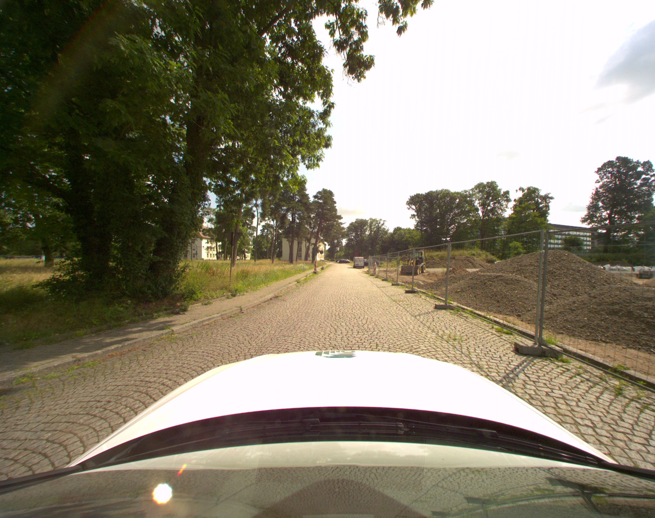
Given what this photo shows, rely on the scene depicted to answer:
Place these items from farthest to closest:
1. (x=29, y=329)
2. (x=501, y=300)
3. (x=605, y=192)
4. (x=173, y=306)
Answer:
(x=605, y=192), (x=501, y=300), (x=173, y=306), (x=29, y=329)

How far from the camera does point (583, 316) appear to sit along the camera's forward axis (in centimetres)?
619

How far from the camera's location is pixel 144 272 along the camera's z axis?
7403 mm

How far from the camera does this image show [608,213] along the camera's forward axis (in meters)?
51.0

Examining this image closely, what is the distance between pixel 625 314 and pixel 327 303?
296 inches

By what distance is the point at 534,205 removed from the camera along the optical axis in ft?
208

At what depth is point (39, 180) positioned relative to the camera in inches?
247

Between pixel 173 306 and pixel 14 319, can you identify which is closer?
pixel 14 319

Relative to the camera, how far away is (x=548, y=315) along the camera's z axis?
6911 millimetres

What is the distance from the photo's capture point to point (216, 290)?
10.2 m

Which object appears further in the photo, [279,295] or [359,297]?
[279,295]

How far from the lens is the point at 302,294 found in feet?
35.1

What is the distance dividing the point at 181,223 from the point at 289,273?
48.6 ft

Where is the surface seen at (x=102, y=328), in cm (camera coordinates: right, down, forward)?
(-492, 150, 526)

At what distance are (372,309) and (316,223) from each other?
6359 centimetres

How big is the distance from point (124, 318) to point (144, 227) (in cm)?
230

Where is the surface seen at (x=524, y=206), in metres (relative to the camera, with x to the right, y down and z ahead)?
(49.11, -12.90, 62.59)

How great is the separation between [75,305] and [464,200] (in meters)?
89.7

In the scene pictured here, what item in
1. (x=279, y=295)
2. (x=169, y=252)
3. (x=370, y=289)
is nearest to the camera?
(x=169, y=252)

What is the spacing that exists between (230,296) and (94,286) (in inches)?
152

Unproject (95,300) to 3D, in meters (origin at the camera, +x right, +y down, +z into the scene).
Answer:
(-6.37, 1.13, 6.58)

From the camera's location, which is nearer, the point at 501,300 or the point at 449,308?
the point at 449,308

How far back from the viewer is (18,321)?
185 inches
